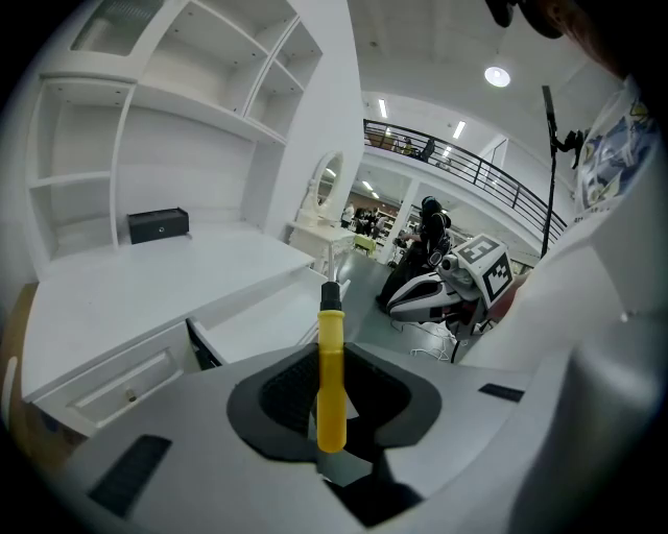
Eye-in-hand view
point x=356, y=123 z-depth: 1515mm
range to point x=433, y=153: 2943mm
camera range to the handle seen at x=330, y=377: 99mm
